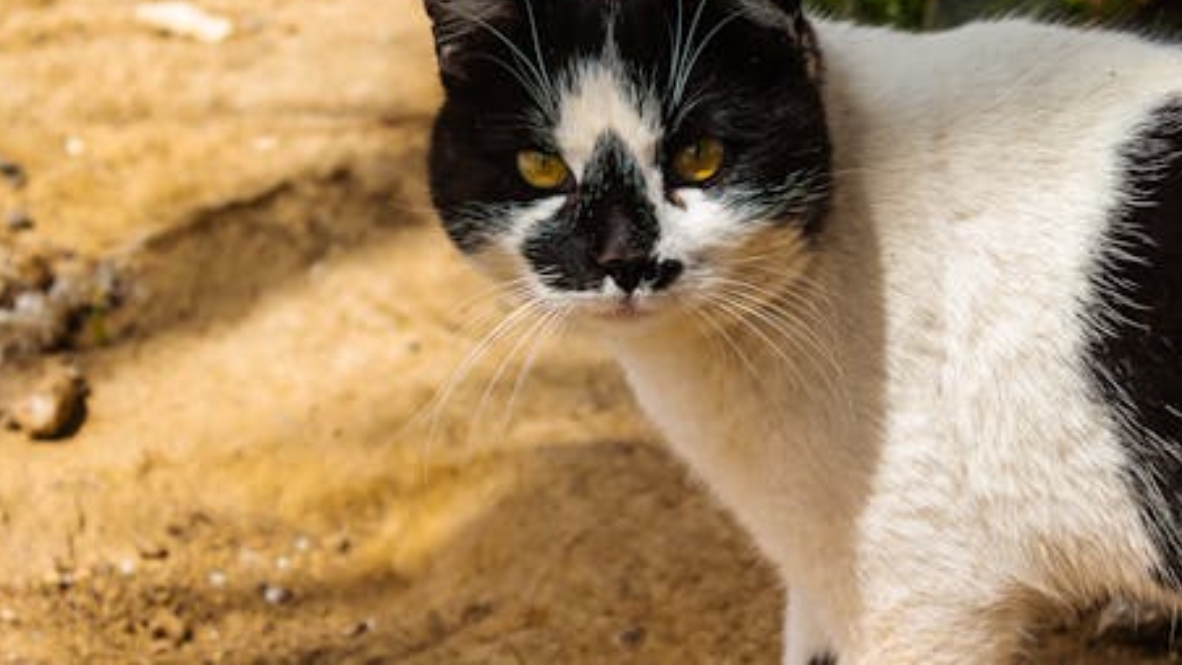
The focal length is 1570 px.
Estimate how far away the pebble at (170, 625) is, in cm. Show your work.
Opposite edges: (147, 629), (192, 629)
True size ~ 7.8 cm
Size in the image = 192 - 147 = 45 px
Distance from the camera = focal length * true size / size in the image = 1570 * 7.8 / 45 = 272.1 cm
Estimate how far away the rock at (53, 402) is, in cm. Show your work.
Opposite edges: (7, 408), (87, 408)
True size ~ 15.8 cm
Size in the image = 87 - 7 = 80 px
Distance from the camera = focal length * true size / size in the image = 1570 * 15.8 / 80 = 310.1 cm
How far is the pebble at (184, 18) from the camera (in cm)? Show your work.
Opposite edges: (137, 5), (231, 33)
True size ~ 26.4 cm
Size in the image = sqrt((231 - 137)**2 + (33 - 5)**2) = 98 px
Distance from the camera = focal length * true size / size in the image = 1570 * 26.4 / 98 = 422.9 cm
